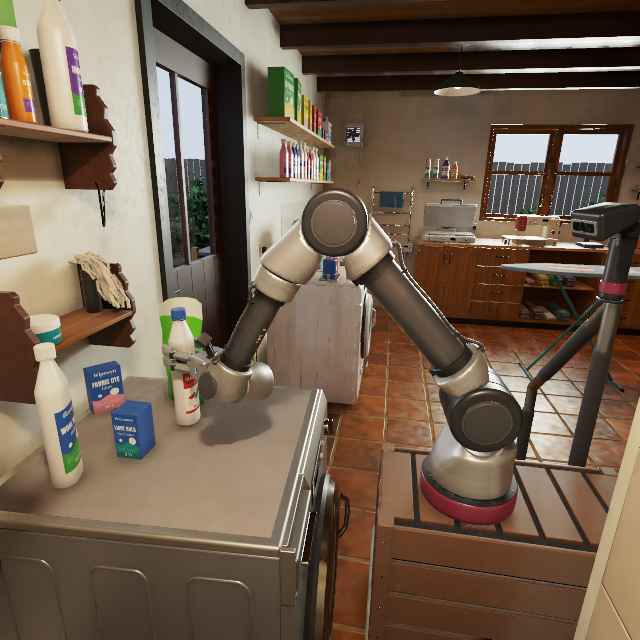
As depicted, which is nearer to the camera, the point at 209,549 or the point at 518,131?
the point at 209,549

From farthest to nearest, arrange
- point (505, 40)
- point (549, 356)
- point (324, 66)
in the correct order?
point (549, 356), point (324, 66), point (505, 40)

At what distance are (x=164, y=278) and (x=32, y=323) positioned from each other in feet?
2.385

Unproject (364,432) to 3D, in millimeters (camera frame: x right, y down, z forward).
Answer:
(271, 685, 2602)

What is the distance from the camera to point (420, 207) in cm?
492.2

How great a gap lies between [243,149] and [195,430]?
172.7cm

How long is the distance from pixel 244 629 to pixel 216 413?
1.614 feet

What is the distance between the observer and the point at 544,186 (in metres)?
4.717

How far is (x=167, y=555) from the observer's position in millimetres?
748

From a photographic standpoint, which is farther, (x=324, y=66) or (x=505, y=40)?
(x=324, y=66)

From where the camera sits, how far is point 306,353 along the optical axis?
2.844 meters

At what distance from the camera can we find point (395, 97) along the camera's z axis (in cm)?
463.2

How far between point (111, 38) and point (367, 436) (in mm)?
2199

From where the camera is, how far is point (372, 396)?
3052mm

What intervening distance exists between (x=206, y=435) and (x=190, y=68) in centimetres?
172.3

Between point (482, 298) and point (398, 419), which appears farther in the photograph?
point (482, 298)

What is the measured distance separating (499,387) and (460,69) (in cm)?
347.5

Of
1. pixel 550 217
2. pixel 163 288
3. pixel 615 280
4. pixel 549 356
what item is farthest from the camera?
pixel 550 217

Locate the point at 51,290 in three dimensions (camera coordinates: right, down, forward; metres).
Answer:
(-0.679, -0.075, 1.080)

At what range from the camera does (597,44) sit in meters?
3.126

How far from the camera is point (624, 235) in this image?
0.855m

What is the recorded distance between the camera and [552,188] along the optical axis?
4.710 meters

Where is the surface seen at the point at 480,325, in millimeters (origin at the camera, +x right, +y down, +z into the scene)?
(1755, 60, 4670)
